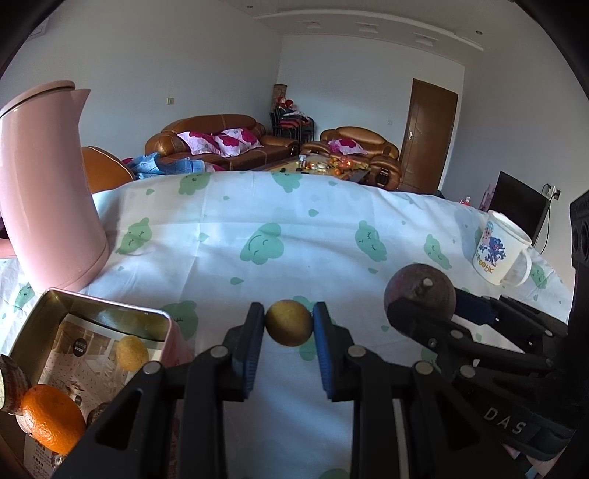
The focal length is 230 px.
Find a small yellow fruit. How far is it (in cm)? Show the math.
Location: (289, 322)
Opposite edges: (288, 299), (288, 346)
Size in pixels = 346 − 299 = 47 px
Actual size ≈ 2.5 cm
Depth = focal length × actual size ÷ size in pixels = 230 × 2.5 ÷ 47 = 12.2 cm
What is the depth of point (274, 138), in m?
3.195
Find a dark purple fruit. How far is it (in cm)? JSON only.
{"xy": [420, 291], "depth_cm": 11.4}
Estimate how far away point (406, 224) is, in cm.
31.2
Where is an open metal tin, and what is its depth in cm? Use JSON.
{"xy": [110, 306], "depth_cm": 12.1}
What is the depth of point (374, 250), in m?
0.291
